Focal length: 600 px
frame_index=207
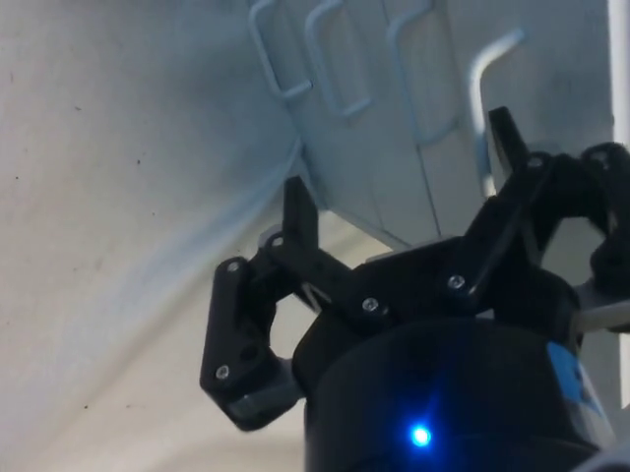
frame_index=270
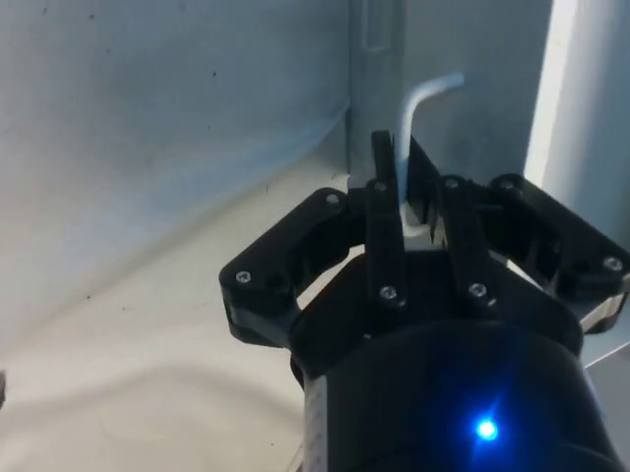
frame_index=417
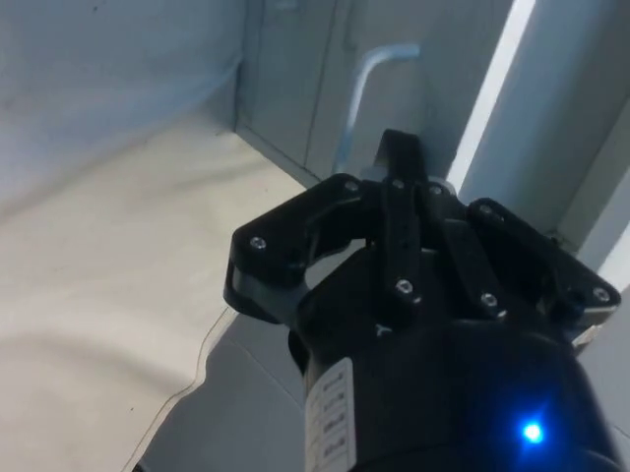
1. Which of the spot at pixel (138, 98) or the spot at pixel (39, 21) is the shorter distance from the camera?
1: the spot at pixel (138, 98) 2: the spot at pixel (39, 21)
2
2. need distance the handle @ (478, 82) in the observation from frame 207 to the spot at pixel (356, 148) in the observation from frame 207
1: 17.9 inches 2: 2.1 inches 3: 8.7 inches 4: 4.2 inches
3
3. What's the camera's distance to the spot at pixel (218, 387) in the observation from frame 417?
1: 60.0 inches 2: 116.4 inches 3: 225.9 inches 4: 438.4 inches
1
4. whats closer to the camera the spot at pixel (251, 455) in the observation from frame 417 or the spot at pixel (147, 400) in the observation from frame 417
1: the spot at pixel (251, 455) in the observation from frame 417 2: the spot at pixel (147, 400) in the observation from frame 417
2
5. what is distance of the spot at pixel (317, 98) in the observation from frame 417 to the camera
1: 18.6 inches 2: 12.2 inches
1
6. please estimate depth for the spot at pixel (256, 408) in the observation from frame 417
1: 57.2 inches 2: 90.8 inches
1
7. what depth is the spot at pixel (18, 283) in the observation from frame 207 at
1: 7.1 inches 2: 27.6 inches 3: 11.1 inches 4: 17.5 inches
4
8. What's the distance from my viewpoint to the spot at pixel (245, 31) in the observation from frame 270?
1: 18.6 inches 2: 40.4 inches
1
